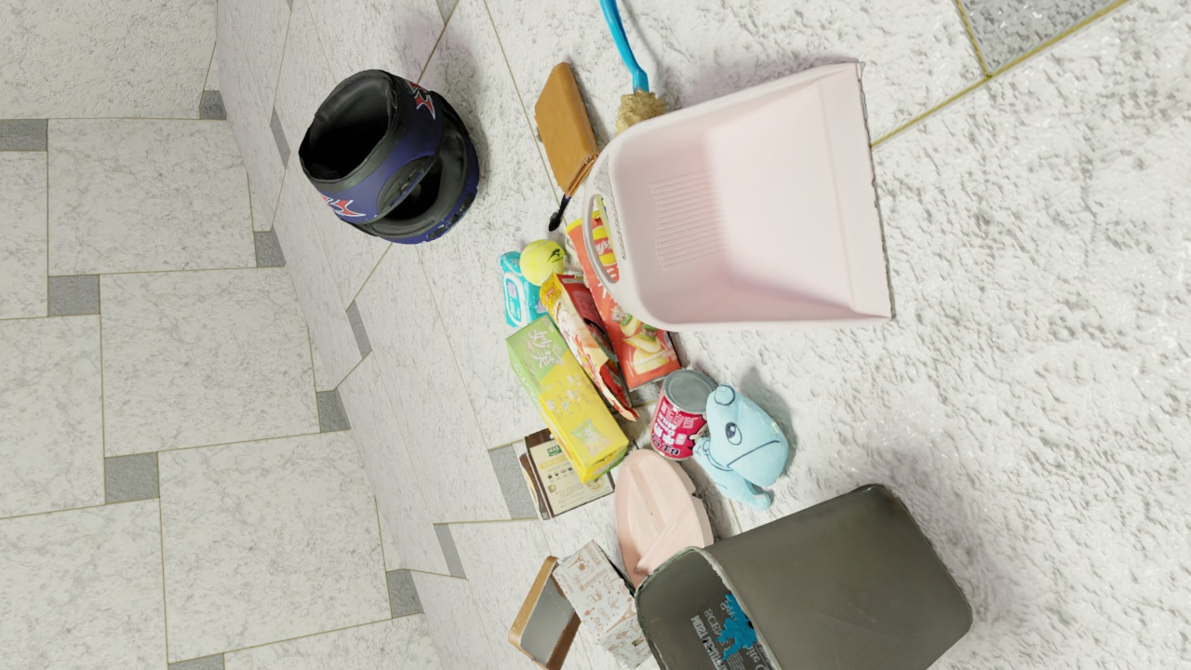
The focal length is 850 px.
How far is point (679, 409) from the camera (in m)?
0.957
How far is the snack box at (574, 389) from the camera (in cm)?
117.7
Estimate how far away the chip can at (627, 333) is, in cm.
102.5
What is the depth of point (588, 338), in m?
1.042
